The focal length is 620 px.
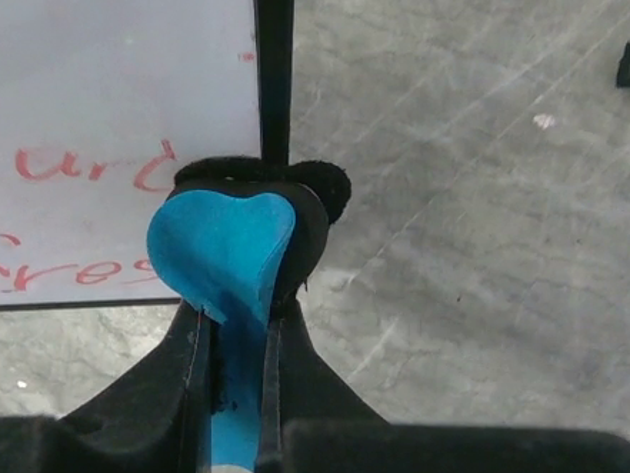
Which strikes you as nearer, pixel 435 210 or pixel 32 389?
pixel 435 210

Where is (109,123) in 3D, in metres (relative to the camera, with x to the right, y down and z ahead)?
(-0.039, -0.021, 0.114)

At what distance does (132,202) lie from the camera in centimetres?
14.0

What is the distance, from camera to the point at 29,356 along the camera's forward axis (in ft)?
0.794

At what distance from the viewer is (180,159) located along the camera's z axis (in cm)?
12.6

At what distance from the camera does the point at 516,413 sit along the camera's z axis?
0.217 m

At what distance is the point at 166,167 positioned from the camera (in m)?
0.129

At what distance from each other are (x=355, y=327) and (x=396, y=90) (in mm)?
83

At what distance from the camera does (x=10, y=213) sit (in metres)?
0.138

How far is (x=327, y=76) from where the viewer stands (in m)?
0.212

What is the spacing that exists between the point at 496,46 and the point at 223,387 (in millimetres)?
142

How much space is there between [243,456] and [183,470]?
5.8 centimetres

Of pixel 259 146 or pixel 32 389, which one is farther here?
pixel 32 389

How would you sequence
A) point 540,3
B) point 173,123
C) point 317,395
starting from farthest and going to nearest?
point 540,3, point 173,123, point 317,395

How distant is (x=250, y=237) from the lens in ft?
0.391

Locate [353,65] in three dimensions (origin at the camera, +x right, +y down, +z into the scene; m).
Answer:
(0.013, -0.058, 0.210)

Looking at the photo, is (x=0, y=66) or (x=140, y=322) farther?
(x=140, y=322)

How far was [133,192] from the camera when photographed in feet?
0.449

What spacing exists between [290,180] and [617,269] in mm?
129

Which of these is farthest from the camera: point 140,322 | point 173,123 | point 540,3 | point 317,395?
point 140,322

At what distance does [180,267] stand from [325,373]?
0.130ft

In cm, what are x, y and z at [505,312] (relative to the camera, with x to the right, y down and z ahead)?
(6.3, 2.5, 21.3)

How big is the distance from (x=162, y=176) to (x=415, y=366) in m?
0.125
